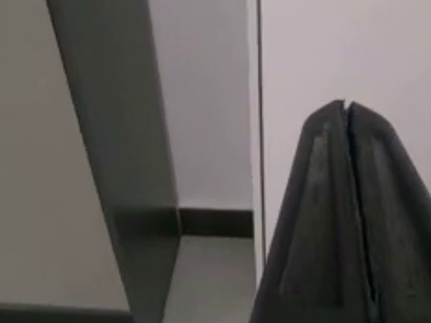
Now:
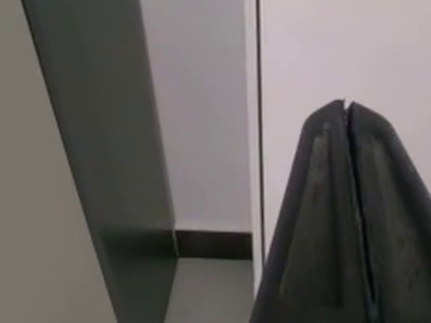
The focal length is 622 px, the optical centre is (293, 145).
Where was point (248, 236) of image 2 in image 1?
[249, 214]
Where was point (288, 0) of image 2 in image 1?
out of view
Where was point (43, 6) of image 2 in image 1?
out of view
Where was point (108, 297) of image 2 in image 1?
[116, 264]
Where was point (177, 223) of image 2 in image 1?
[181, 201]
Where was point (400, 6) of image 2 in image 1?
out of view
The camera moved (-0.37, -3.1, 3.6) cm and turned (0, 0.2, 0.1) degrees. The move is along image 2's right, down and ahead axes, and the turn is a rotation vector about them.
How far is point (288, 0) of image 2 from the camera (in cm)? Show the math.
Match in image 1: out of view, so can't triangulate
Depth by eye ≈ 45.9 cm
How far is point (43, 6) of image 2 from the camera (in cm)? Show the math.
Match in image 1: out of view, so can't triangulate
Depth by eye ≈ 48.2 cm
